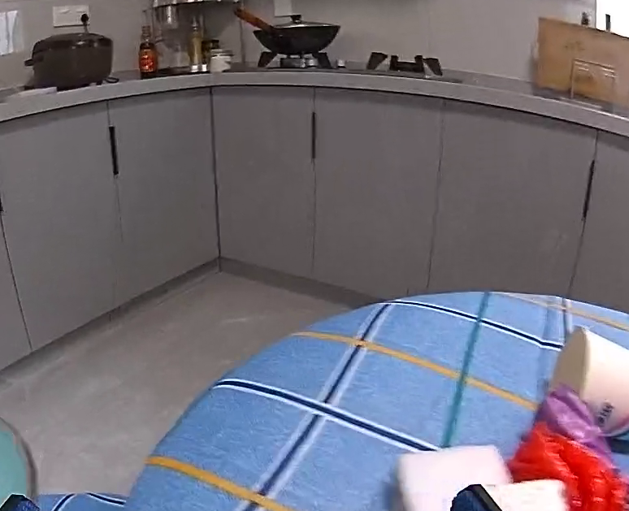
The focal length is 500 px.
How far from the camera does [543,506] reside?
0.18 metres

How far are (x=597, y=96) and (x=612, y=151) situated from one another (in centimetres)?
49.5

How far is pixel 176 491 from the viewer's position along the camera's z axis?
0.22 meters

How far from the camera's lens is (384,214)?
1.53 metres

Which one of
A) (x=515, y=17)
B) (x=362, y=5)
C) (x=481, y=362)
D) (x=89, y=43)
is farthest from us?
(x=362, y=5)

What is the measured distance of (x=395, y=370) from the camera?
0.33 m

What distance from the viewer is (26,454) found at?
252 mm

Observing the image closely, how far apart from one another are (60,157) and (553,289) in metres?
1.40

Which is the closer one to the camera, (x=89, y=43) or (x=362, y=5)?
(x=89, y=43)

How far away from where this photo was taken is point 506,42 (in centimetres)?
165.6

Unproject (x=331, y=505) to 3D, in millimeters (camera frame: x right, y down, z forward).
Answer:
(11, 120, 223)

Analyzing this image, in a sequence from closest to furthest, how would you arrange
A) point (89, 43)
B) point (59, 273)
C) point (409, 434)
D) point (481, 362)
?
point (409, 434), point (481, 362), point (59, 273), point (89, 43)

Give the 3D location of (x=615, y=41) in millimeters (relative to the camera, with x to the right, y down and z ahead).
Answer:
(1019, -764, 1355)

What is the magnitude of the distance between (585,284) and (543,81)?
74.4cm

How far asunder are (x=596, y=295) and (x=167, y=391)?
1220mm

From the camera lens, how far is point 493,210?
1346 mm

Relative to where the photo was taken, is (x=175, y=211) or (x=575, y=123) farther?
(x=175, y=211)

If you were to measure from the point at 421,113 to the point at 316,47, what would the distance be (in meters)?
0.57

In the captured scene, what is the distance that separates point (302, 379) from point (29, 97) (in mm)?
1163

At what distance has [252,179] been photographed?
5.702ft

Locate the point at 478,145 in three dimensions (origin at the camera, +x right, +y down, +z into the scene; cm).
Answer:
(45.1, -31.5, 131.3)

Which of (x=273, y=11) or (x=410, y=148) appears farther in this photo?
(x=273, y=11)

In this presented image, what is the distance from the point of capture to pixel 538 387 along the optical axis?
0.33 meters
